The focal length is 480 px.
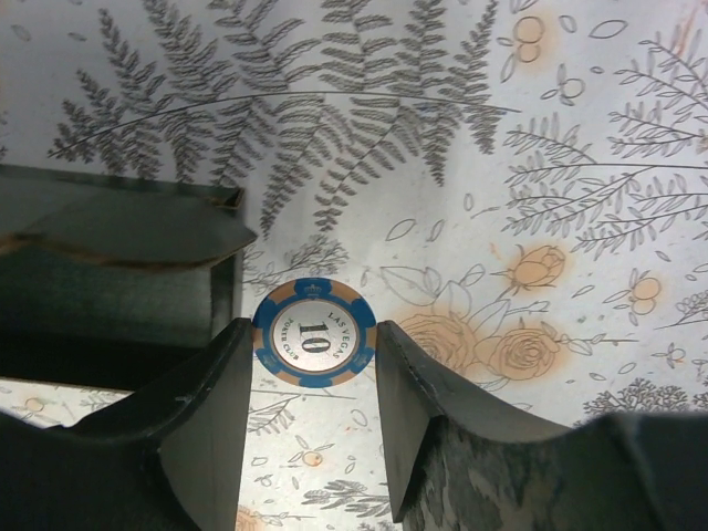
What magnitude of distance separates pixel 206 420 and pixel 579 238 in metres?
0.159

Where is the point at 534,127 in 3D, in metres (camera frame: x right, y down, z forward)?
(0.061, -0.047, 0.167)

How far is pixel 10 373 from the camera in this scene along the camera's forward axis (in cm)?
17.5

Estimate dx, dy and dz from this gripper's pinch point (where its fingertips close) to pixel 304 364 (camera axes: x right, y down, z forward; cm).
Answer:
(-0.3, 1.1, 0.1)

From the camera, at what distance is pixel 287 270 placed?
18.5cm

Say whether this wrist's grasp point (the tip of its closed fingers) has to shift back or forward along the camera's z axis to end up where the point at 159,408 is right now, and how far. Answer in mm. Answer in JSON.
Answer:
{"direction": "back", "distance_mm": 72}

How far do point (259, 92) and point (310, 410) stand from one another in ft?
0.445

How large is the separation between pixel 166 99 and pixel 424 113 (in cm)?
8.7

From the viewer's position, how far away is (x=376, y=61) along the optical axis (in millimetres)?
156

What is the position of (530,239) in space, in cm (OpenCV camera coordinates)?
(6.5, -1.0, 18.4)

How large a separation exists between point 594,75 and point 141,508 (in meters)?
0.175

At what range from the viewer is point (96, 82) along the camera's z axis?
0.155m

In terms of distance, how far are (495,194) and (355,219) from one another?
0.166ft

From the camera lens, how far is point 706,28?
0.157 metres

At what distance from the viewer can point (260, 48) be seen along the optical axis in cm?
15.3

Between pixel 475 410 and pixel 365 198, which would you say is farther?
pixel 365 198

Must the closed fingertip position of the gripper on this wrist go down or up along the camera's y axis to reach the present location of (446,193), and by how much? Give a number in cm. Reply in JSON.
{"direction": "up", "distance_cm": 4.6}

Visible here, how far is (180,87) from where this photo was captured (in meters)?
0.157

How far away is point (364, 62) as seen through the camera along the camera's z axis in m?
0.156

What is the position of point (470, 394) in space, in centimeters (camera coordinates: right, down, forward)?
(2.1, 2.3, 8.8)

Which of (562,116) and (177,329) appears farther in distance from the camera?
(177,329)

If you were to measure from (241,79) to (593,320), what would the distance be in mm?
163

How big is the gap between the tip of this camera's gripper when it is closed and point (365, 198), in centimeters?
5.4

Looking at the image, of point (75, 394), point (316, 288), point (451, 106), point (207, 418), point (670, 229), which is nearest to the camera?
point (207, 418)

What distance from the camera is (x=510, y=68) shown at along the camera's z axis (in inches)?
6.26

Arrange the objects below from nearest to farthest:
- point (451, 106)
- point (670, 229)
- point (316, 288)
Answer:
point (316, 288) → point (451, 106) → point (670, 229)
